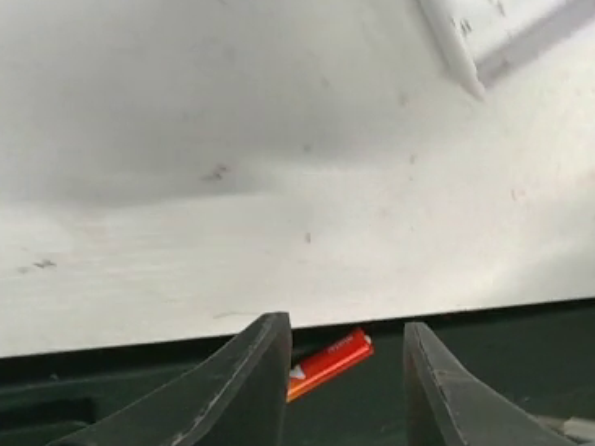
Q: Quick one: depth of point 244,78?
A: About 15.8 centimetres
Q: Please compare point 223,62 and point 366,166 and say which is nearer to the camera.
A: Point 223,62
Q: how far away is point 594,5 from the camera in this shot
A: About 16.2 centimetres
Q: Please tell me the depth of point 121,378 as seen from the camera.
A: About 21.3 centimetres
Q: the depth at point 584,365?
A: About 31.5 centimetres
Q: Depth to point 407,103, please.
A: About 17.6 centimetres
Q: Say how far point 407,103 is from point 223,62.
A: About 5.3 centimetres
